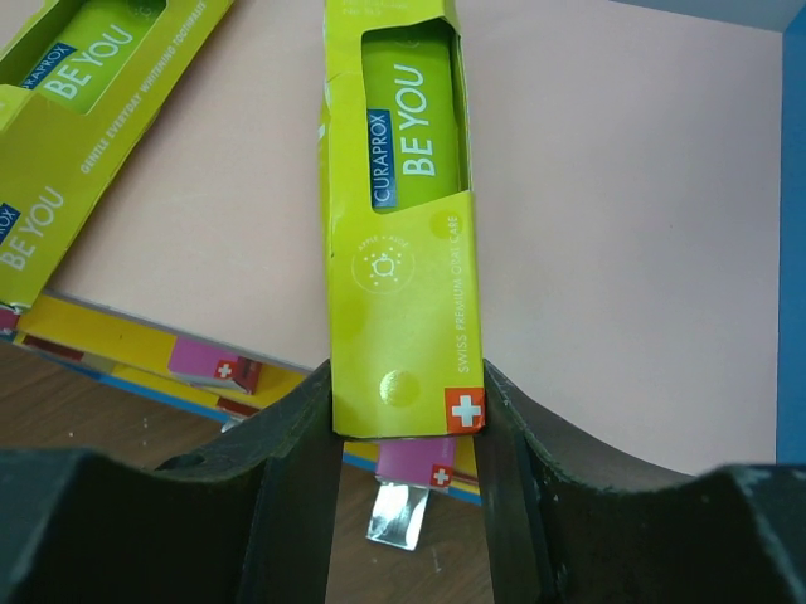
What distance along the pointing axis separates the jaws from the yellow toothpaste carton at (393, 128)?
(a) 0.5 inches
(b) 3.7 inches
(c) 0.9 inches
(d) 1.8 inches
(d) 1.8 inches
